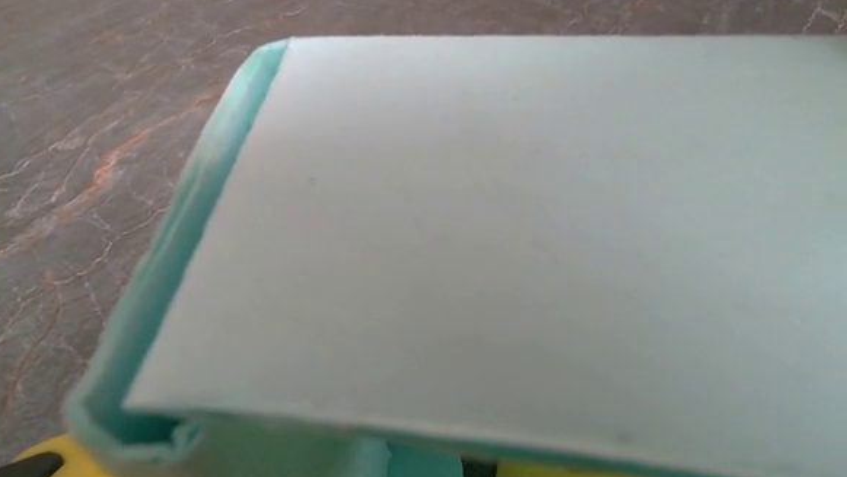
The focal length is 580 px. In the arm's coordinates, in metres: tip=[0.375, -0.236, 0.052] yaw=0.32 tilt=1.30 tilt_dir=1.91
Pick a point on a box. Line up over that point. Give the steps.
Box: at (528, 226)
Spot straight below the gripper: (380, 396)
Error right in the picture ≈ 0.019 m
Error up in the picture ≈ -0.005 m (measured in the arm's xy plane; from this camera angle, the point appears above the landing spot)
Picture right, in the arm's axes = (cos(yaw), sin(yaw)) = (cos(0.32), sin(0.32)) = (0.949, 0.315)
Picture up, in the arm's axes = (-sin(yaw), cos(yaw)) = (-0.315, 0.949)
Move = error right × picture right + error up × picture up = 0.019 × (0.949, 0.315) + (-0.005) × (-0.315, 0.949) = (0.020, 0.001) m
Target = tip + move = (0.375, -0.236) + (0.020, 0.001) = (0.395, -0.235) m
Length of the move = √(0.020² + 0.001²) = 0.02002 m
Already lined up (within 0.02 m)? 0.02002 ≥ 0.02, so no
